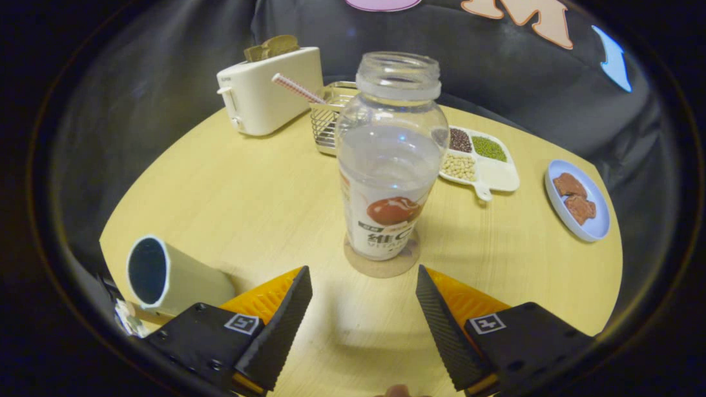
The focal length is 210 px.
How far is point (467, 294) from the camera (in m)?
0.098
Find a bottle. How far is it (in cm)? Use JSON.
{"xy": [391, 158], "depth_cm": 9.0}
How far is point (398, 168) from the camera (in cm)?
9.3
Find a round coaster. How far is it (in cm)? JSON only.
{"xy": [381, 264], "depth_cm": 20.2}
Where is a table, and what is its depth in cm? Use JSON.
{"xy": [237, 197], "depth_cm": 26.7}
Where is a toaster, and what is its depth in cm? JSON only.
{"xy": [269, 89], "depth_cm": 30.4}
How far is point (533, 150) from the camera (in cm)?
35.6
